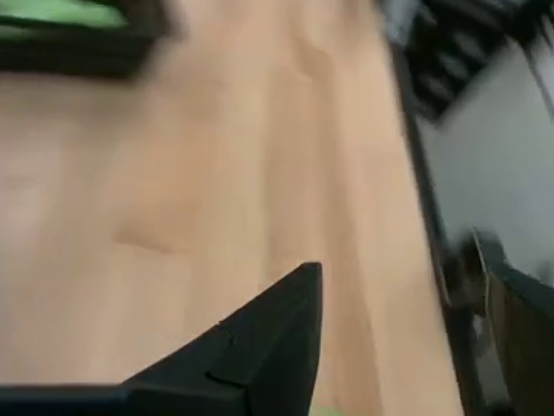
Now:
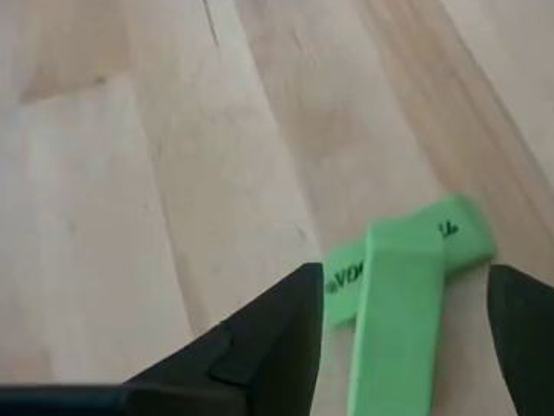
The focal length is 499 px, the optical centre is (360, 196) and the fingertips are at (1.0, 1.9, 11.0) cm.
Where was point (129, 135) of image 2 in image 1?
[175, 293]
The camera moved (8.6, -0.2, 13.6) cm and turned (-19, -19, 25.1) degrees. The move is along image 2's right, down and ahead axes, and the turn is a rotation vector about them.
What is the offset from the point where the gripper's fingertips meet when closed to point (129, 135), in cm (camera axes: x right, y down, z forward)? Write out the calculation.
In image 1: (175, 293)
Lens distortion: small
Corrected for the turn = (175, 293) rotated by (19, 19, -25.1) degrees = (366, 158)
Parallax in x = 366 - 129 = 237 px
Pixels from centre = 366 - 360 = 6 px
Depth = (focal length * move right - pixels from centre * move ahead) / parallax = (499 * 8.6 - 6 * 13.6) / 237 = (4291.4 - 81.6) / 237 = 4209.8 / 237 = 17.8 cm
Right of the camera = (x - centre x) * depth / focal length = (129 - 360) * 17.8 / 499 = -8.2 cm
Down from the camera = (y - centre y) * depth / focal length = (135 - 196) * 17.8 / 499 = -2.2 cm
Offset = (right, down, depth) - fingertips = (-8.2, -2.2, 17.8) - (1.0, 1.9, 11.0) = (-9.2, -4.1, 6.8) cm
Is that point where the fingertips would close? no
